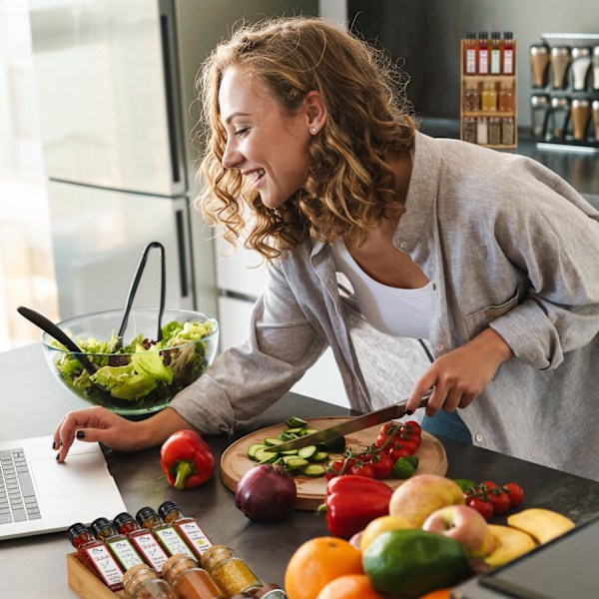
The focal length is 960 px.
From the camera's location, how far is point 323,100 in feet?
5.01

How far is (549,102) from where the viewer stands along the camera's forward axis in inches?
130

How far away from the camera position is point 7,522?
4.10 ft

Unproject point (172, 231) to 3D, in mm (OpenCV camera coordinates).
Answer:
(-474, -255, 3590)

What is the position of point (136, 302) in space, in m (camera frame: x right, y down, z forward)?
(-0.65, 0.01, 3.84)

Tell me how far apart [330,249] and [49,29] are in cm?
238

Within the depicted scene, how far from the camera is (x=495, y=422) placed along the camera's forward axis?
1610mm

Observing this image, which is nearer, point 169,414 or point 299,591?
point 299,591

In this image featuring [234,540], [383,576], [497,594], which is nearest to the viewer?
[497,594]

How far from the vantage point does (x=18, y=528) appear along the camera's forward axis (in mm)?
1229

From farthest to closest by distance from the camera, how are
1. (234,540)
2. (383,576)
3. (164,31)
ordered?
(164,31), (234,540), (383,576)

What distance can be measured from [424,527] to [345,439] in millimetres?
660

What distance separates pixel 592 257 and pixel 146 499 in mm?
809

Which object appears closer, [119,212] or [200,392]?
[200,392]

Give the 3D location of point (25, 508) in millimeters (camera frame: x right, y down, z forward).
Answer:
(-365, 279, 1285)

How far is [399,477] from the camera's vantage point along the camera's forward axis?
1290 millimetres

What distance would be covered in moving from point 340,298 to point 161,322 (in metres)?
0.33

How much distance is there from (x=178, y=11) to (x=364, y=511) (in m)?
2.58

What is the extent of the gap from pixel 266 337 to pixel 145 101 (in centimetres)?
202

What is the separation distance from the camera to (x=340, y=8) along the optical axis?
370 centimetres

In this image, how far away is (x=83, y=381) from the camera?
5.08 ft

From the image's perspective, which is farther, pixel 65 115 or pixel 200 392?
pixel 65 115

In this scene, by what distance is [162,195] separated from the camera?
3.54 metres
